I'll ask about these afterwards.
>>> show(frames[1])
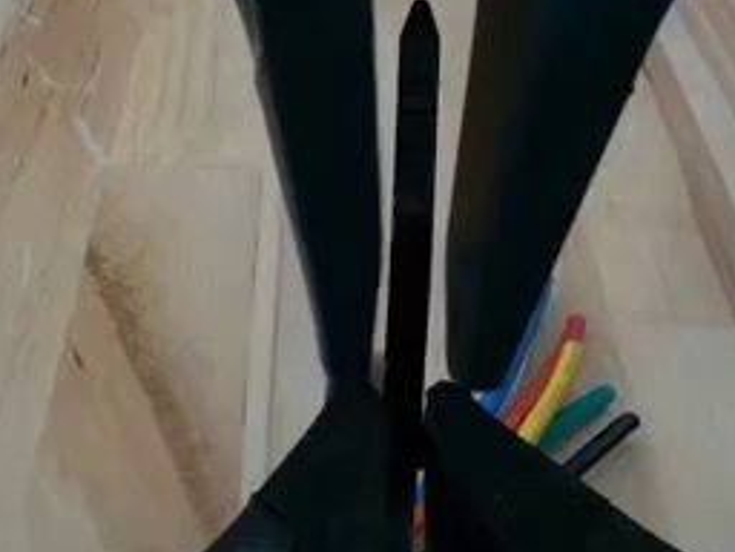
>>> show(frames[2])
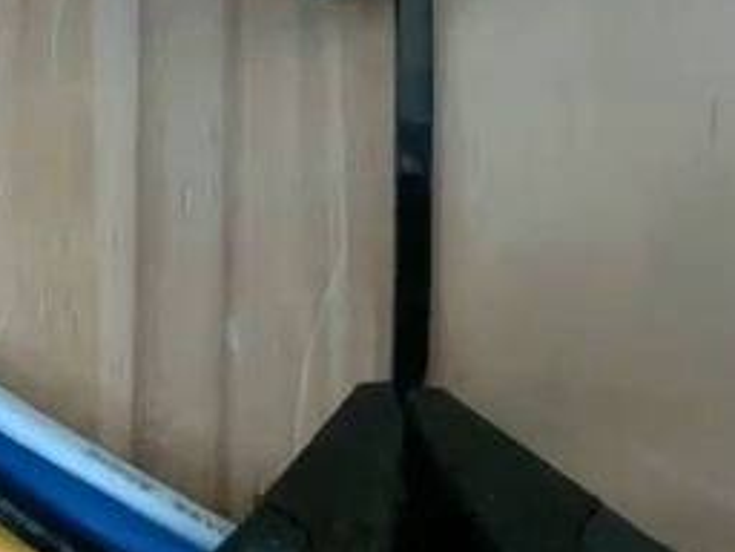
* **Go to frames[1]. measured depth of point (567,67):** 3.9 inches
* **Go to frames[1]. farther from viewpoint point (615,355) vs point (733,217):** point (733,217)
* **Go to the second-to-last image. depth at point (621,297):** 9.8 inches
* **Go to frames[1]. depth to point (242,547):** 2.6 inches
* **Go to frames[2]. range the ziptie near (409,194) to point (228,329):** 1.1 inches
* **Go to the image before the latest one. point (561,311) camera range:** 9.7 inches
